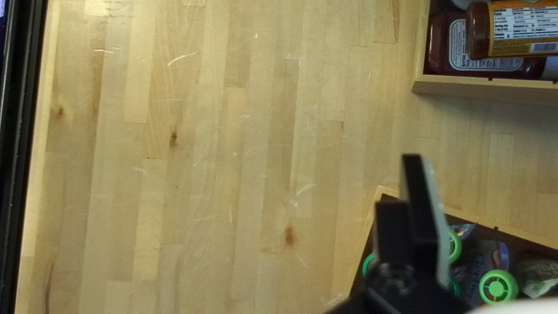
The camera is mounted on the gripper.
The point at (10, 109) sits 27 in from the camera.
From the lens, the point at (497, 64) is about 21 in away.
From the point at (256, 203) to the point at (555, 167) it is 13 in.
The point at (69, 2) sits 27 in from the camera.
